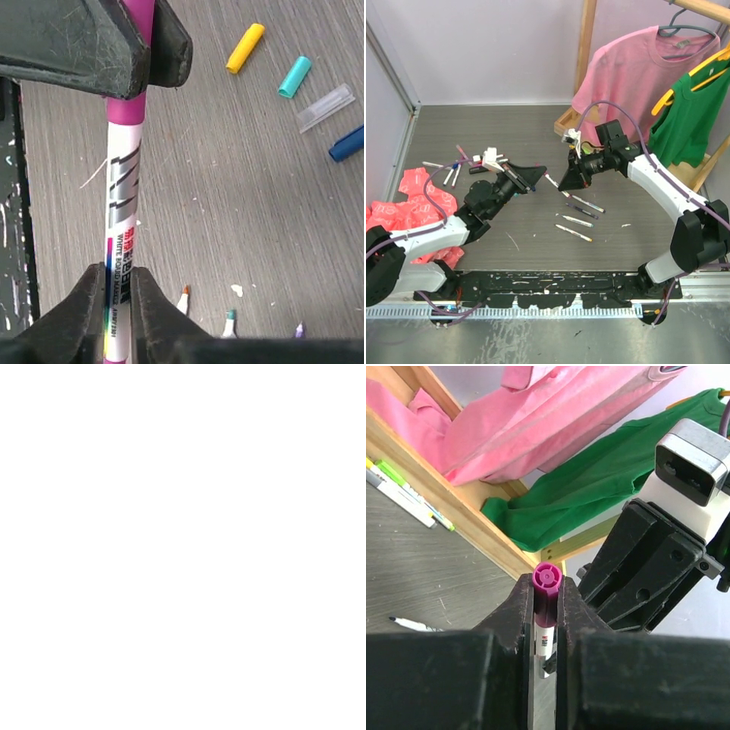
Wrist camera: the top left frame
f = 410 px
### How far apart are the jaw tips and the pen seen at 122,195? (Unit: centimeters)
roughly 4 cm

